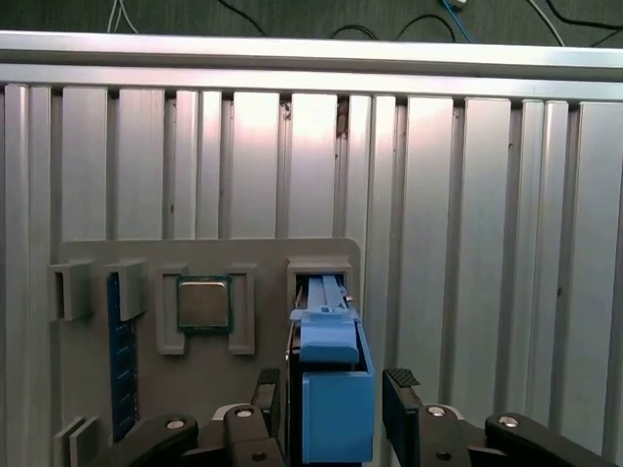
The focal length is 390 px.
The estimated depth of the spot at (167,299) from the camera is 254 mm.
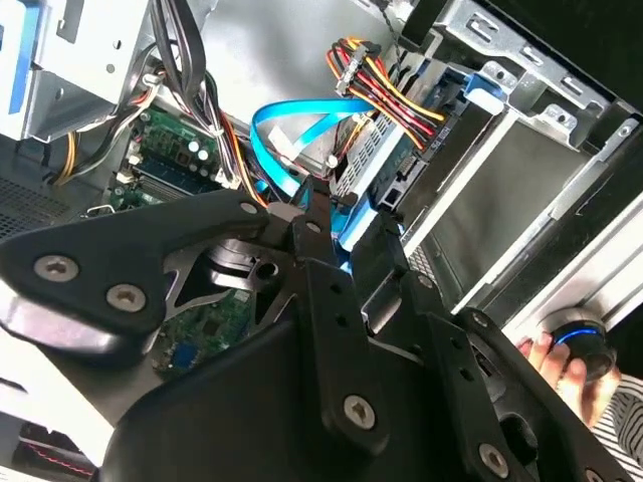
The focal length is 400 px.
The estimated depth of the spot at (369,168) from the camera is 199 mm.
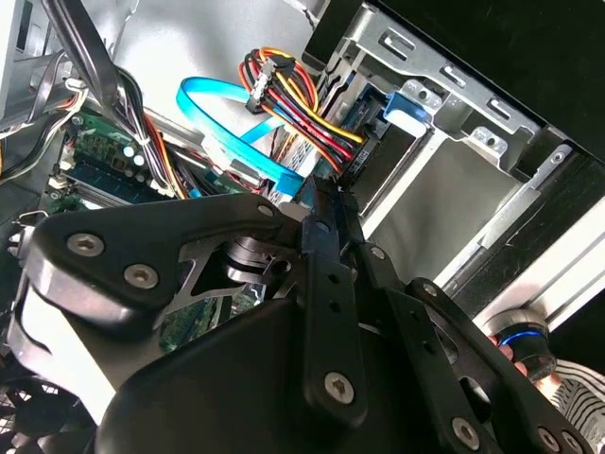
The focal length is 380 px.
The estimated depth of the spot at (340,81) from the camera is 193 mm.
